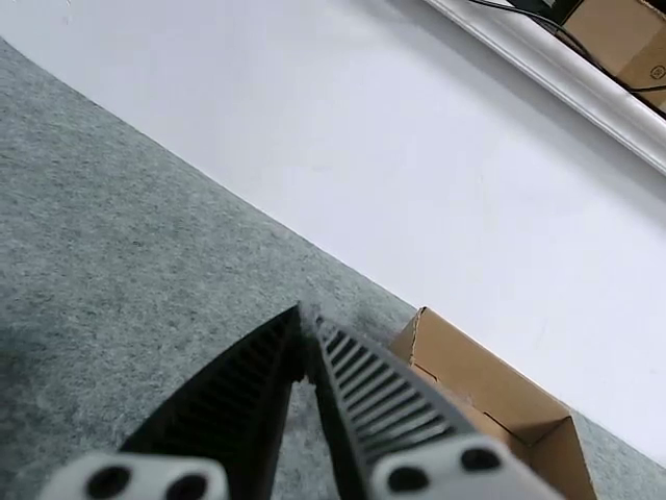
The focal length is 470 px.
> what is distance of the point at x=32, y=393 to the camera
In centimeters, please. Answer in JSON.
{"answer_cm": 21.5}
> is the point at x=175, y=84 closer than 100 cm to the camera
Answer in JSON.
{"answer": true}
> So how far away from us is the point at x=584, y=460 in this picture (centimeters)? Answer in JSON.
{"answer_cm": 32.9}
> please estimate depth for the point at x=384, y=88
In centimeters, please. Answer in JSON.
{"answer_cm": 42.2}
> Give me the depth of the point at x=289, y=474. In centimeters, please. Answer in JSON.
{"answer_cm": 25.3}
